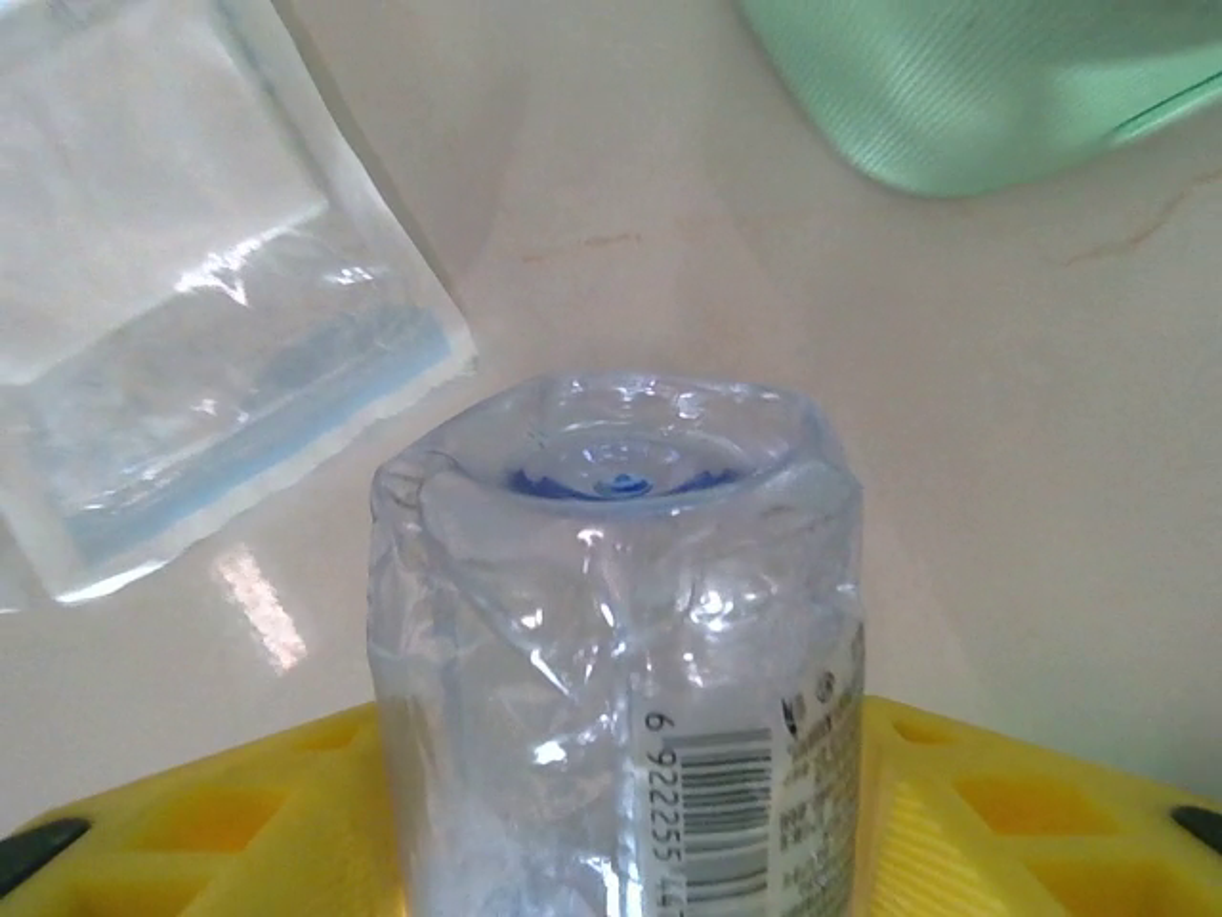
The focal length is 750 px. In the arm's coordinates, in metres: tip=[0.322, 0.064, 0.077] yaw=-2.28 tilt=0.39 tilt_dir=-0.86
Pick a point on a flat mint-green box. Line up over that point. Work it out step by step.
Flat mint-green box: pixel (974, 86)
Spot straight below the gripper: (624, 737)
Gap right in the image: about 0.053 m
Gap up in the image: about 0.087 m
Image right, in the arm's axes = (cos(yaw), sin(yaw)) = (cos(-2.28), sin(-2.28)) = (-0.651, -0.759)
Image up, in the arm's axes = (-sin(yaw), cos(yaw)) = (0.759, -0.651)
Move = gap right * image right + gap up * image up = 0.053 * (-0.651, -0.759) + 0.087 * (0.759, -0.651) = (0.032, -0.097) m
New position = tip + move = (0.322, 0.064) + (0.032, -0.097) = (0.354, -0.033) m
Distance to move = sqrt(0.032^2 + (-0.097)^2) = 0.102 m
Lined up to begin with (within 0.02 m)? 0.102 >= 0.02, so no
